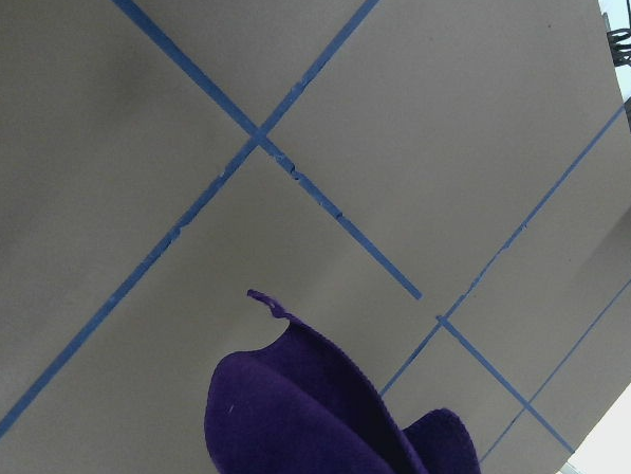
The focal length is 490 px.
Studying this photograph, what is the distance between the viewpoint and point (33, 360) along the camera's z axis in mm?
397

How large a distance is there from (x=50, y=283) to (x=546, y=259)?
2.207 feet

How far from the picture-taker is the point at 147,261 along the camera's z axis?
41.4cm

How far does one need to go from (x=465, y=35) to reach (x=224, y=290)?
34.8cm

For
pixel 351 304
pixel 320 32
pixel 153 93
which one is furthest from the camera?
pixel 351 304

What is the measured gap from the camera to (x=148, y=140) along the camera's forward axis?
376 mm

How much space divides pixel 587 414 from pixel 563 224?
628mm

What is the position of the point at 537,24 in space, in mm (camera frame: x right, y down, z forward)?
(244, -234, 541)

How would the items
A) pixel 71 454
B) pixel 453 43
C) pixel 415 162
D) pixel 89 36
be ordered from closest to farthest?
pixel 89 36 < pixel 71 454 < pixel 453 43 < pixel 415 162

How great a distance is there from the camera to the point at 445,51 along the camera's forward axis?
0.490 metres

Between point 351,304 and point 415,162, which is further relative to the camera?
point 351,304

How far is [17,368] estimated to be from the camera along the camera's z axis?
0.392m

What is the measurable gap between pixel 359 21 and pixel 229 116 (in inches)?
5.62

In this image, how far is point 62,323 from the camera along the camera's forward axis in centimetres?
39.7

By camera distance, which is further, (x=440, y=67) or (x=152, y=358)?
(x=440, y=67)

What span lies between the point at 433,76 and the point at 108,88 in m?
0.308

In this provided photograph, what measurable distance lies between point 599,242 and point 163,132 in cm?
74.5

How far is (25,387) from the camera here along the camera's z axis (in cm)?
40.2

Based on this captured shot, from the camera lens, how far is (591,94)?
2.114 ft

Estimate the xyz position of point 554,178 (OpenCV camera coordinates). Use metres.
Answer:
(0.329, -0.081, 0.676)

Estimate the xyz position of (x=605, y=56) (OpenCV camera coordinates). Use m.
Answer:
(0.371, -0.231, 0.628)

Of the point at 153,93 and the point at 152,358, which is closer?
the point at 153,93

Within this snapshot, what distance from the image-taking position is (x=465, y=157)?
1.858 ft
